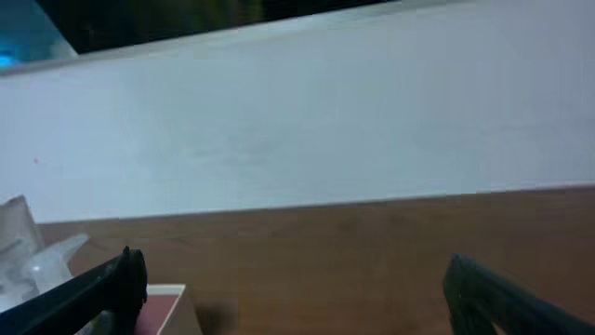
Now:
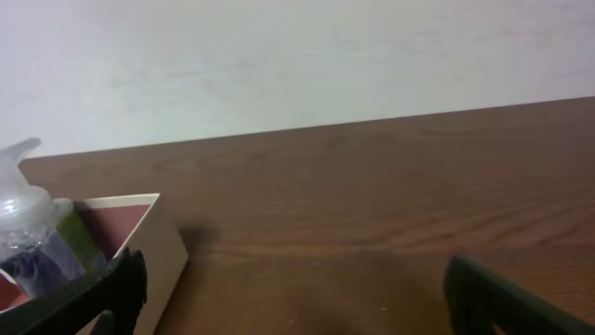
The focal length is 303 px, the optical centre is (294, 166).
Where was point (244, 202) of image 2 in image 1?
[261, 285]
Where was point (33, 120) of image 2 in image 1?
[68, 187]
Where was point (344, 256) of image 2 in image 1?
out of view
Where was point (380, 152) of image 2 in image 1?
[392, 236]
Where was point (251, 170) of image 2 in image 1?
[268, 250]
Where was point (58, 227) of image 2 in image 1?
hidden
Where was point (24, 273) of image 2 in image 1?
out of view
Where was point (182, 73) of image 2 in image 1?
[209, 152]
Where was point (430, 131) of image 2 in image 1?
[440, 216]
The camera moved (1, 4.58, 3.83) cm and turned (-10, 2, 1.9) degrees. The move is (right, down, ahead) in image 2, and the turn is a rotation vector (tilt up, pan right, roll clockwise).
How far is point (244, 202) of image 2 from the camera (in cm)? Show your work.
Match in image 1: (261, 285)
Lens distortion: small
With the camera's turn undone = (261, 285) rotated by (10, -2, -1.9) degrees = (255, 229)
Disparity in y = 229 − 202 = 27 px
Pixels from centre = 229 − 166 = 63 px
Depth = (focal length × move down − pixels from centre × move ahead) ÷ disparity = (303 × 4.58 − 63 × 3.83) ÷ 27 = (1387.74 − 241.29) ÷ 27 = 1146.45 ÷ 27 = 42.5 cm
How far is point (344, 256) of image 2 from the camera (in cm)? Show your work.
Match in image 1: out of view, so can't triangulate
Estimated depth ≈ 31.6 cm
